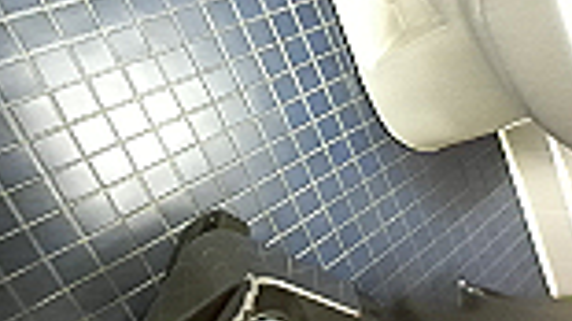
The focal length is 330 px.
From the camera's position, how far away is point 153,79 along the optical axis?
0.518 m

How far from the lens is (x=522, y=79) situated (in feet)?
1.201

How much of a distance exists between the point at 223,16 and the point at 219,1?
0.081ft

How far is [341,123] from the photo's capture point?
2.127ft

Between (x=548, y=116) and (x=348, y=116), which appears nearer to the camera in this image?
(x=548, y=116)

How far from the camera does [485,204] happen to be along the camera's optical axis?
0.805m

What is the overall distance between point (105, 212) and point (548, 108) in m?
0.590

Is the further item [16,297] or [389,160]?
[389,160]

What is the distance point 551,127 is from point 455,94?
0.153m

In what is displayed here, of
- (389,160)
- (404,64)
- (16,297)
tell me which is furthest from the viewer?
(389,160)

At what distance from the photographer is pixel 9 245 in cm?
44.6

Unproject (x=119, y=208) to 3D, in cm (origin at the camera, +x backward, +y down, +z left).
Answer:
(-49.9, 7.2, 25.0)

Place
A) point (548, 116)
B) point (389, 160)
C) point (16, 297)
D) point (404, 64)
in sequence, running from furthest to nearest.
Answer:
point (389, 160)
point (404, 64)
point (16, 297)
point (548, 116)

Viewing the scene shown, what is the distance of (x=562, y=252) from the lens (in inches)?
32.20

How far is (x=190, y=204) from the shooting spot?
21.12 inches

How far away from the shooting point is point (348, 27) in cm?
61.5

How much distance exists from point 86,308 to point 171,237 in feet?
0.491

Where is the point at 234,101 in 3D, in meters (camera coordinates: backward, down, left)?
(-0.567, -0.100, 0.088)

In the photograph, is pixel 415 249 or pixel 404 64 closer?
pixel 404 64

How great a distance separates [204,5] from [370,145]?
0.401 meters

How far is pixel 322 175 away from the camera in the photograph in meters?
0.630

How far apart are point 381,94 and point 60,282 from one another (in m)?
0.608

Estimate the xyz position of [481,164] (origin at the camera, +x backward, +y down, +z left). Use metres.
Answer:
(-0.804, 0.009, -0.481)
